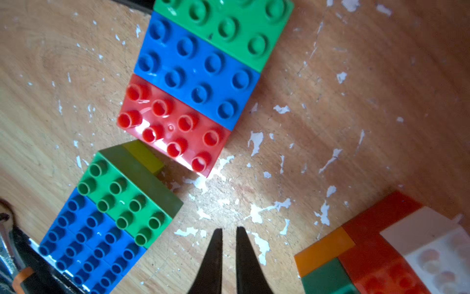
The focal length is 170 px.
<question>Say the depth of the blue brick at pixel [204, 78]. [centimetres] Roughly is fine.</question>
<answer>10 centimetres</answer>
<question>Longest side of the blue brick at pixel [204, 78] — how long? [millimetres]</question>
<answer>68 millimetres</answer>
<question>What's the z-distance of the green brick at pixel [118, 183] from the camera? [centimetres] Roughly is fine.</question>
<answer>11 centimetres</answer>
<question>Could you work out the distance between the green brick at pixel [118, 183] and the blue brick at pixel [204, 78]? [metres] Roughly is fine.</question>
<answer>0.08 metres</answer>
